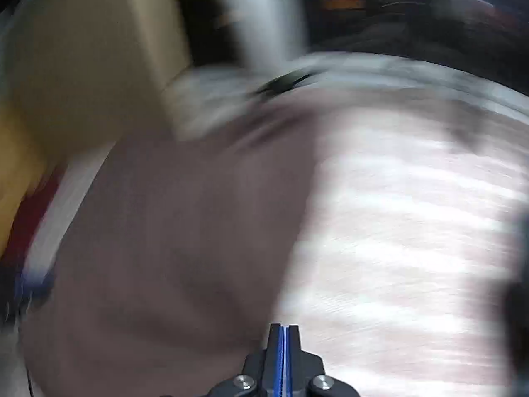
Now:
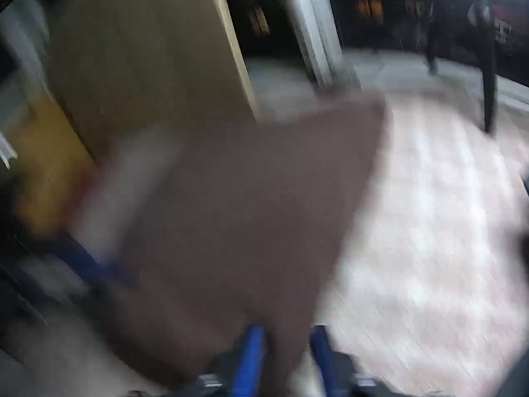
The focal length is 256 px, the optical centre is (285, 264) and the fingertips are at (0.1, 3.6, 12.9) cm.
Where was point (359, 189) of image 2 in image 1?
[297, 216]
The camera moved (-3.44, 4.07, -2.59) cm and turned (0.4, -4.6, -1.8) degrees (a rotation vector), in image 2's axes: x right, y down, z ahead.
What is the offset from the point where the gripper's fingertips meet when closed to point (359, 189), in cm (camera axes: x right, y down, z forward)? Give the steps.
Match in image 1: (297, 216)
Lens distortion: too large to triangulate
Depth by eye ≈ 18.9 cm
Right of the camera ≈ 5.8 cm
Down from the camera ≈ -5.9 cm
Offset = (right, down, depth) − fingertips = (5.8, -5.9, 18.9) − (0.1, 3.6, 12.9) = (5.7, -9.5, 6.0) cm
Between the fingers? no
